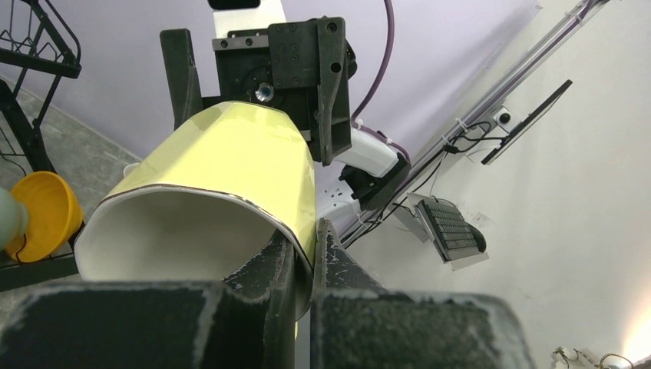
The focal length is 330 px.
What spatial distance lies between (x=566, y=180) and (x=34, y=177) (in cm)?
141.5

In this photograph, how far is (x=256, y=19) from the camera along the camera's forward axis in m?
0.27

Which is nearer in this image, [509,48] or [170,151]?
[170,151]

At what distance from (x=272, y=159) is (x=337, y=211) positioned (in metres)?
0.49

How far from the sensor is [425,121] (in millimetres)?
872

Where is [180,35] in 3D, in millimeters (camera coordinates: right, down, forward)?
(-108, -113, 248)

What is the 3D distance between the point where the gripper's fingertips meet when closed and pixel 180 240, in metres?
0.06

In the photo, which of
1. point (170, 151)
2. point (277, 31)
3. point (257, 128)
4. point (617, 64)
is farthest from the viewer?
point (617, 64)

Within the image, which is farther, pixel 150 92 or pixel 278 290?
pixel 150 92

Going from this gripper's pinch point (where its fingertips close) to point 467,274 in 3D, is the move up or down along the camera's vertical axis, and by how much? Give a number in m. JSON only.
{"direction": "down", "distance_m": 0.337}

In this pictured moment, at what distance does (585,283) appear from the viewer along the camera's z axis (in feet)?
4.53

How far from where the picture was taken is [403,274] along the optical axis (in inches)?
51.42

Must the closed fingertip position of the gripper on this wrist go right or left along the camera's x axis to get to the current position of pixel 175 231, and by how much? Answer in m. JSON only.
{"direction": "left", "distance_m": 0.062}

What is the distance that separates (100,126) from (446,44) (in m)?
0.86

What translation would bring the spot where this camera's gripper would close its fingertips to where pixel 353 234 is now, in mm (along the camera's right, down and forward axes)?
(87, 116, 784)

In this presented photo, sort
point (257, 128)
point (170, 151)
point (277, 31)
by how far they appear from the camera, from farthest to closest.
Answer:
point (277, 31) → point (257, 128) → point (170, 151)

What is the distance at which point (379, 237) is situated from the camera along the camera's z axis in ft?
3.90

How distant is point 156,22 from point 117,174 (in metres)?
0.34

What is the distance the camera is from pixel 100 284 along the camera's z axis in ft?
0.11

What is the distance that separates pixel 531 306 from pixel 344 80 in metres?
1.62

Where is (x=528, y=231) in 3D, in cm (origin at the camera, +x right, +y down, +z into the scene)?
(76.7, 16.7, 123.7)

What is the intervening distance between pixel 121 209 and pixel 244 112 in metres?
0.07

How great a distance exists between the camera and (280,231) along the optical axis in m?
0.12

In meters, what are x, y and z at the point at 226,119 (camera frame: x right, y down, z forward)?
(-0.043, -0.030, 0.147)

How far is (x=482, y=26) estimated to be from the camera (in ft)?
2.55

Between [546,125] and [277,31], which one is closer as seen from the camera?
[277,31]

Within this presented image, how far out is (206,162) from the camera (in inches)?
4.48
